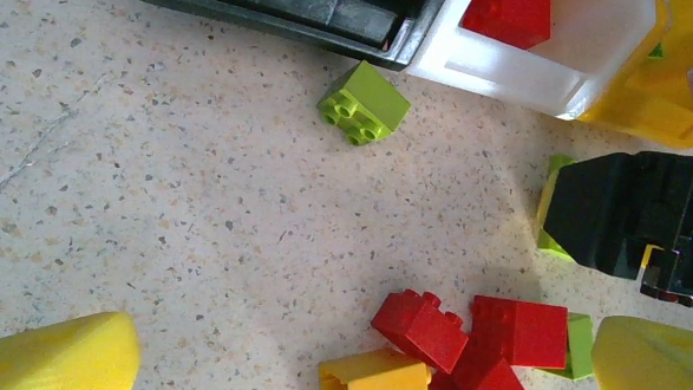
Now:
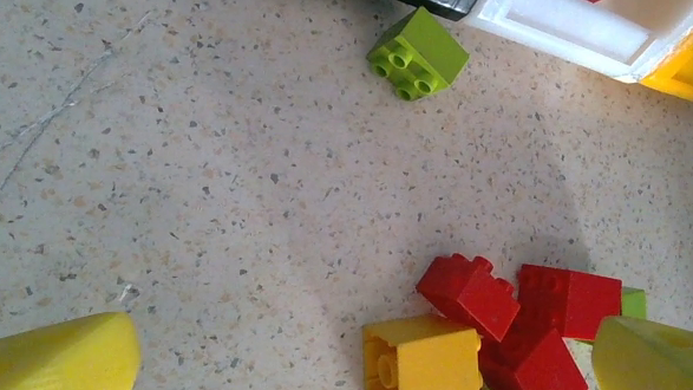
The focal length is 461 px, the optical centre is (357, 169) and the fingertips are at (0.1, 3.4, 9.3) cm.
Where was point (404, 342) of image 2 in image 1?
[355, 378]
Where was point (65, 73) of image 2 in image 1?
[23, 135]
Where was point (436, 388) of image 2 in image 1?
out of view
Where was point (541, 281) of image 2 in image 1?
[490, 312]
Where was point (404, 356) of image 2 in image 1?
out of view
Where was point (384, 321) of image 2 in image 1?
[339, 358]
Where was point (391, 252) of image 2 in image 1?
[345, 290]
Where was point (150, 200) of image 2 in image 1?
[107, 252]
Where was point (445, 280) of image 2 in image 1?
[396, 316]
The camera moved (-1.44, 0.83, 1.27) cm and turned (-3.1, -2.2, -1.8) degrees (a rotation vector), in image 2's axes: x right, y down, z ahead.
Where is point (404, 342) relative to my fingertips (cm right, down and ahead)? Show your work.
Match in image 1: (355, 378)
Lens distortion: small
Corrected for the turn = (355, 378) rotated by (3.1, 2.2, 1.8) degrees = (367, 349)
Disparity in x = 367 - 404 = -37 px
Pixels from centre = 367 - 357 = 10 px
Depth = (focal length × move right - pixels from centre × move ahead) / disparity = (461 × (-1.44) - 10 × 1.27) / (-37) = (-663.84 - 12.7) / (-37) = -676.54 / (-37) = 18.3 cm
Right of the camera = (x - centre x) × depth / focal length = (404 - 357) × 18.3 / 461 = 1.9 cm
Down from the camera = (y - centre y) × depth / focal length = (342 - 169) × 18.3 / 461 = 6.9 cm
Offset = (right, down, depth) - fingertips = (1.9, 6.9, 18.3) - (0.1, 3.4, 9.3) = (1.8, 3.5, 9.0) cm
Would closing now pinch that exact spot? no
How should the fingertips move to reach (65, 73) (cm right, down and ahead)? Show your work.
Match in image 1: (23, 135)
Lens distortion: small
Corrected for the turn = (23, 135) rotated by (3.1, 2.2, 1.8) degrees = (49, 101)
Disparity in y = 101 - 73 = 28 px
Pixels from centre = 101 - 169 = -68 px
Depth = (focal length × move down - pixels from centre × move ahead) / disparity = (461 × 0.83 - (-68) × 1.27) / 28 = (382.63 - (-86.36)) / 28 = 468.99 / 28 = 16.7 cm
Right of the camera ≈ -10.7 cm
Down from the camera ≈ -3.5 cm
Offset = (right, down, depth) - fingertips = (-10.7, -3.5, 16.7) - (0.1, 3.4, 9.3) = (-10.8, -6.9, 7.4) cm
Would closing now pinch that exact spot? no
